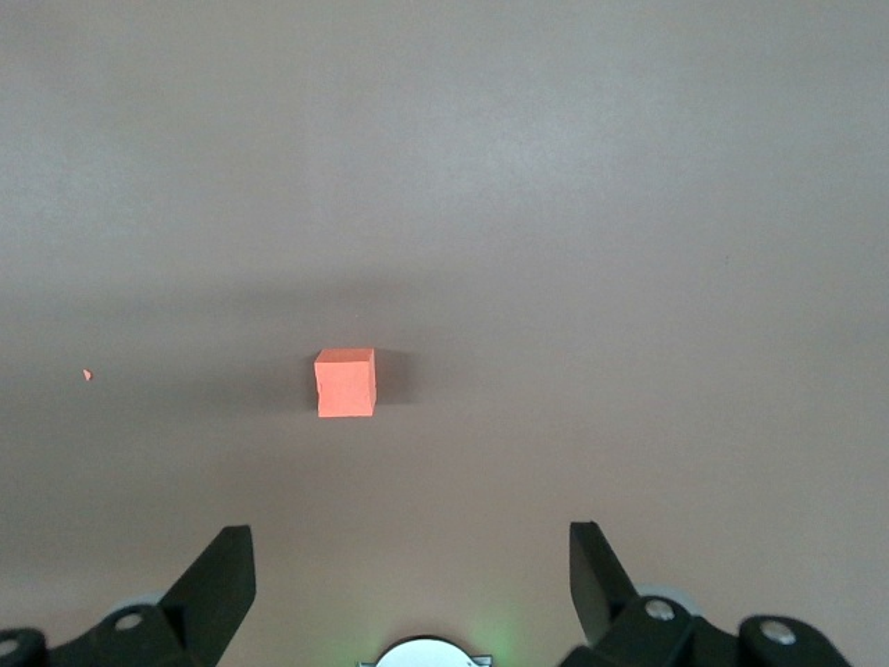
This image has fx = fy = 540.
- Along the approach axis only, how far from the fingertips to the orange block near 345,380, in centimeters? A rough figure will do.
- About 41 cm
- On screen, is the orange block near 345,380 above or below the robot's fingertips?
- Above
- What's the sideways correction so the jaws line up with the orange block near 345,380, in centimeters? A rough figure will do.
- Left 10 cm
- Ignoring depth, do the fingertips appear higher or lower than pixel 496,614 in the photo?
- Higher
